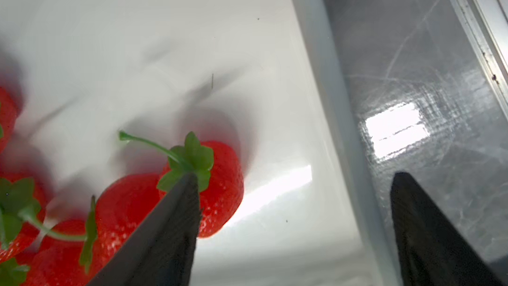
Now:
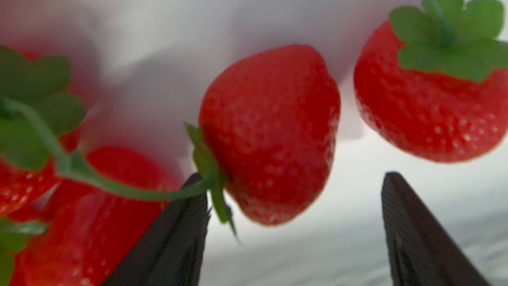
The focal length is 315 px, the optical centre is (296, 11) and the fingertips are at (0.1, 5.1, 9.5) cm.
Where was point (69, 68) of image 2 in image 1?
[34, 183]
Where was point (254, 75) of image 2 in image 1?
[109, 191]
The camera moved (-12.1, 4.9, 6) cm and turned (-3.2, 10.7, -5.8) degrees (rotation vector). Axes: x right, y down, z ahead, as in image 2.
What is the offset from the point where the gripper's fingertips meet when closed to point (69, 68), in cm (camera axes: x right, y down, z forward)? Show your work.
In image 1: (34, 183)
Lens distortion: small
Without the rotation = (34, 183) rotated by (3.2, -10.7, 5.8) degrees = (-94, 159)
Disparity in x = -94 − 69 = -163 px
Pixels from centre = -94 − 296 = -390 px
Depth = (focal length × move right − pixels from centre × move ahead) ÷ disparity = (315 × (-12.1) − (-390) × 6) ÷ (-163) = (-3811.5 − (-2340)) ÷ (-163) = -1471.5 ÷ (-163) = 9.0 cm
Right of the camera = (x − centre x) × depth ÷ focal length = (69 − 296) × 9.0 ÷ 315 = -6.5 cm
Down from the camera = (y − centre y) × depth ÷ focal length = (68 − 11) × 9.0 ÷ 315 = 1.6 cm
Offset = (right, down, depth) − fingertips = (-6.5, 1.6, 9.0) − (0.1, 5.1, 9.5) = (-6.6, -3.5, -0.5) cm
Would the fingertips close on that exact spot? no
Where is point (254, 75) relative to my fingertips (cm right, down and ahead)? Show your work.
In image 1: (109, 191)
Lens distortion: small
Without the rotation = (109, 191) rotated by (3.2, -10.7, 5.8) degrees = (7, 168)
Disparity in x = 7 − 254 = -247 px
Pixels from centre = 7 − 296 = -289 px
Depth = (focal length × move right − pixels from centre × move ahead) ÷ disparity = (315 × (-12.1) − (-289) × 6) ÷ (-247) = (-3811.5 − (-1734)) ÷ (-247) = -2077.5 ÷ (-247) = 8.4 cm
Right of the camera = (x − centre x) × depth ÷ focal length = (254 − 296) × 8.4 ÷ 315 = -1.1 cm
Down from the camera = (y − centre y) × depth ÷ focal length = (75 − 11) × 8.4 ÷ 315 = 1.7 cm
Offset = (right, down, depth) − fingertips = (-1.1, 1.7, 8.4) − (0.1, 5.1, 9.5) = (-1.2, -3.4, -1.1) cm
Would the fingertips close on that exact spot? no
